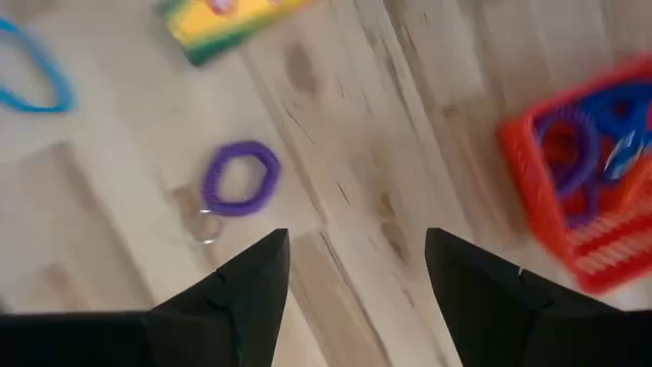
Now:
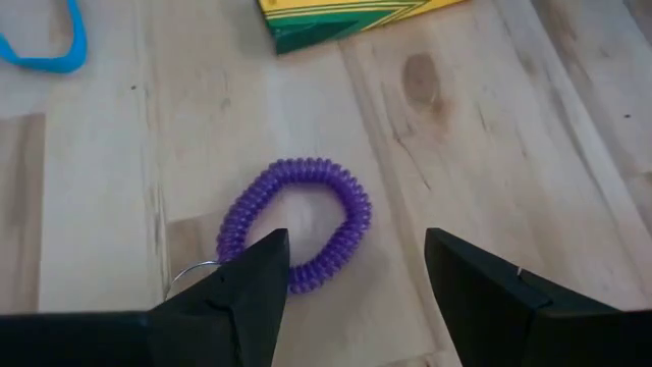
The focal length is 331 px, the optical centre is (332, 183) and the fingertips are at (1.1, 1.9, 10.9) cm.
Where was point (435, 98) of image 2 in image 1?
[309, 79]
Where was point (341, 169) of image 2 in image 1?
[260, 145]
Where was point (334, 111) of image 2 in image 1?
[245, 103]
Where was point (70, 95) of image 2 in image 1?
[74, 124]
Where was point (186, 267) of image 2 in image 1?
[189, 212]
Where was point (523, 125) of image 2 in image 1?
[367, 87]
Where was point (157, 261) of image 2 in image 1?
[172, 211]
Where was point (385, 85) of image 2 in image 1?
[275, 76]
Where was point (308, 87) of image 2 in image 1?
[224, 88]
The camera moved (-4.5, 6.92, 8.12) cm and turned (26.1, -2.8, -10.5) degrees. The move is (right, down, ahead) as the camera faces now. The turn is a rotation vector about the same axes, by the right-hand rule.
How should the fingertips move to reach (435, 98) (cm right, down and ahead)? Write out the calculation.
Same point in image 1: (309, 79)
Lens distortion: small
Without the rotation = (309, 79) rotated by (-26.1, 2.8, 10.5) degrees = (331, 232)
Shift in y = 232 - 98 = 134 px
Pixels from centre = 232 - 183 = 49 px
Depth = (focal length * move down - pixels from centre * move ahead) / shift = (331 * 6.92 - 49 * 8.12) / 134 = (2290.52 - 397.88) / 134 = 1892.64 / 134 = 14.1 cm
Right of the camera = (x - centre x) * depth / focal length = (435 - 332) * 14.1 / 331 = 4.4 cm
Down from the camera = (y - centre y) * depth / focal length = (98 - 183) * 14.1 / 331 = -3.6 cm
From the fingertips = (right, down, depth) - fingertips = (4.4, -3.6, 14.1) - (1.1, 1.9, 10.9) = (3.3, -5.5, 3.2) cm
Would closing now pinch that exact spot? no
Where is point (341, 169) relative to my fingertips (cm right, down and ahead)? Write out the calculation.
Same point in image 1: (260, 145)
Lens distortion: small
Without the rotation = (260, 145) rotated by (-26.1, 2.8, 10.5) degrees = (268, 287)
Shift in y = 287 - 169 = 118 px
Pixels from centre = 287 - 183 = 104 px
Depth = (focal length * move down - pixels from centre * move ahead) / shift = (331 * 6.92 - 104 * 8.12) / 118 = (2290.52 - 844.48) / 118 = 1446.04 / 118 = 12.3 cm
Right of the camera = (x - centre x) * depth / focal length = (341 - 332) * 12.3 / 331 = 0.3 cm
Down from the camera = (y - centre y) * depth / focal length = (169 - 183) * 12.3 / 331 = -0.5 cm
From the fingertips = (right, down, depth) - fingertips = (0.3, -0.5, 12.3) - (1.1, 1.9, 10.9) = (-0.8, -2.4, 1.4) cm
Would closing now pinch that exact spot? no
